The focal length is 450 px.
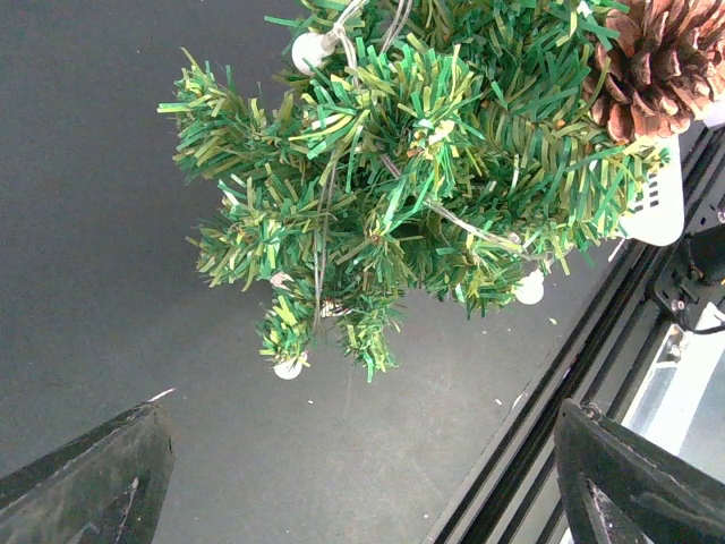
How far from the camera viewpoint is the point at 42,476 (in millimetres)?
62

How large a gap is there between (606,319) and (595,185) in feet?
1.27

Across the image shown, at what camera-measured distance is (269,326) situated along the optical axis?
18.9 centimetres

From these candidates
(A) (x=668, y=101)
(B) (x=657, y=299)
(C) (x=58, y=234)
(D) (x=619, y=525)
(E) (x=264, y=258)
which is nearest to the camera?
(D) (x=619, y=525)

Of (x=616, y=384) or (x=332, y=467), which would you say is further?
(x=616, y=384)

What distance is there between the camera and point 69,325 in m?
0.30

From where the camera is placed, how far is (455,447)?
0.37 metres

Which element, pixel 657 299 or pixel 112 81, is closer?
pixel 112 81

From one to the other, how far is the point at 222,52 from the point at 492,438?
415mm

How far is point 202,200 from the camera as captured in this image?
352 millimetres

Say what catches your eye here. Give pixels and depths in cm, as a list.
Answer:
- branches [431,170]: 13.1 cm

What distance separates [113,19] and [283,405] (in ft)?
1.14

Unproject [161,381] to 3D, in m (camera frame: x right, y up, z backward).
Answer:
(-0.140, -0.073, -0.306)

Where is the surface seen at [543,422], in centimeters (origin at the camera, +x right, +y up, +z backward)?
(16.6, -13.7, -41.2)

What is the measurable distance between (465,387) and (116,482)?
34.3 cm

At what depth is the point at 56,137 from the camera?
1.072ft

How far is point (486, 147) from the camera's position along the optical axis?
0.565ft

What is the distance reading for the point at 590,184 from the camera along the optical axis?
143 millimetres
